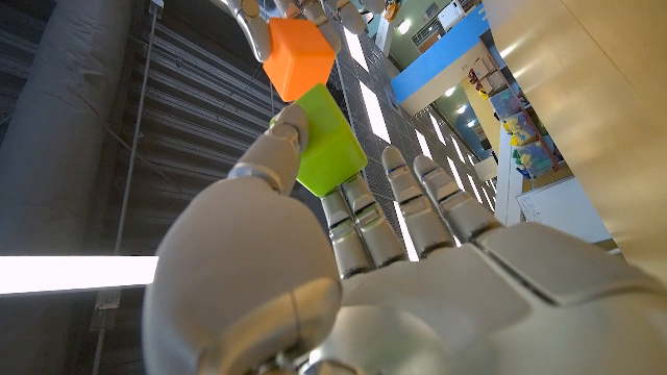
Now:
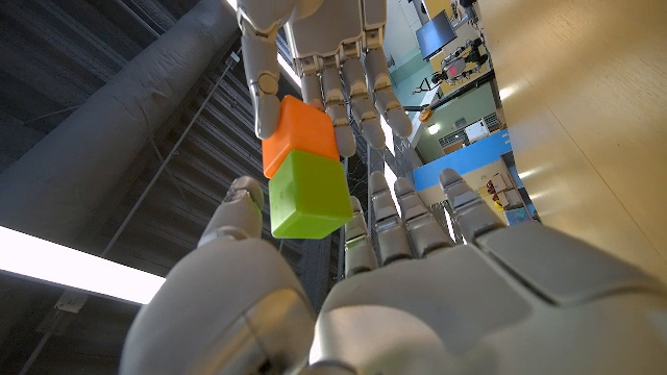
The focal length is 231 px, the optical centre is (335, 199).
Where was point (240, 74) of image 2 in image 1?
[171, 22]
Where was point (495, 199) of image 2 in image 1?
[479, 88]
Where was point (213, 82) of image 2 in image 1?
[145, 42]
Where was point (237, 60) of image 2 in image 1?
[161, 5]
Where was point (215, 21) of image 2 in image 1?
out of view
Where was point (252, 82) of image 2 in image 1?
moved
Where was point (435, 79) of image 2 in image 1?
out of view
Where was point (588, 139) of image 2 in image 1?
out of view
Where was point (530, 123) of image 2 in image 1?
out of view
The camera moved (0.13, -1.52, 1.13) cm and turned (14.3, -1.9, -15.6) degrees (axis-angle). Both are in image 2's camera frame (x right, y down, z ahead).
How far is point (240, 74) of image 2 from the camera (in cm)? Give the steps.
Match in image 1: (171, 22)
Lens distortion: small, but non-square pixels can throw off triangulation
Depth ≈ 341.4 cm
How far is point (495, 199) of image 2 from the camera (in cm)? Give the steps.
Match in image 1: (479, 88)
Lens distortion: small, but non-square pixels can throw off triangulation
Depth ≈ 511.9 cm
